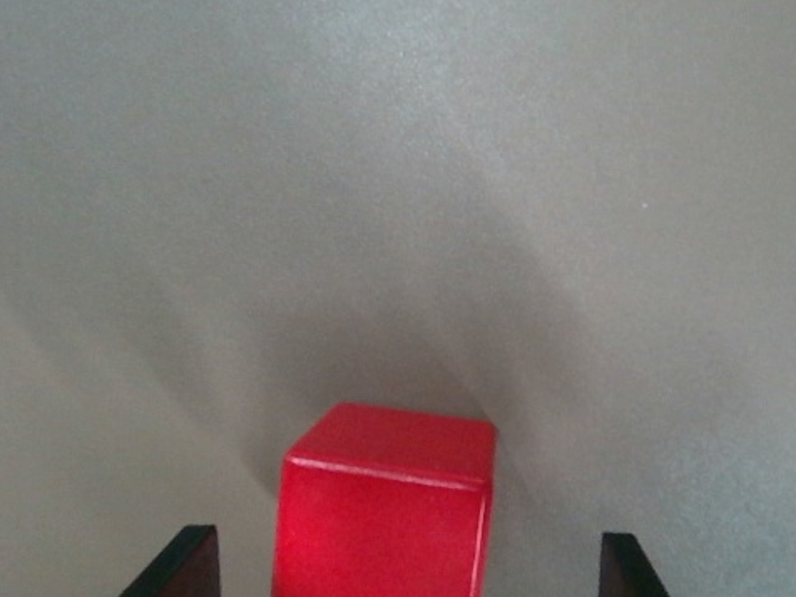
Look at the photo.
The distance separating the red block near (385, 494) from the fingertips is 0.03 m.
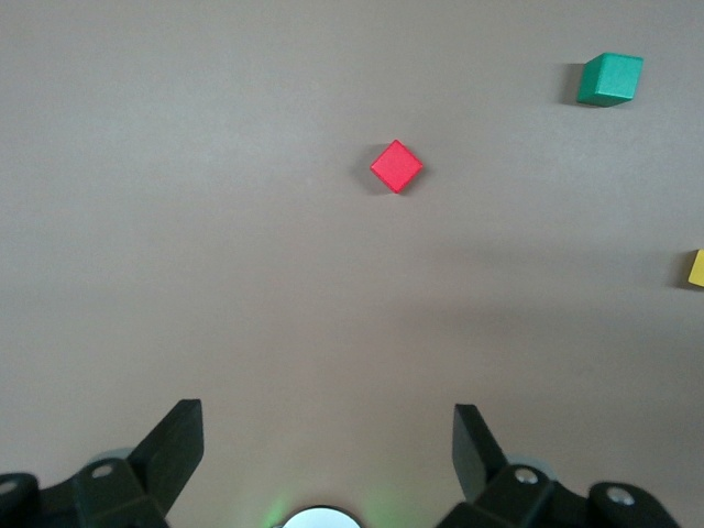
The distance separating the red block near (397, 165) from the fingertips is 0.43 m.
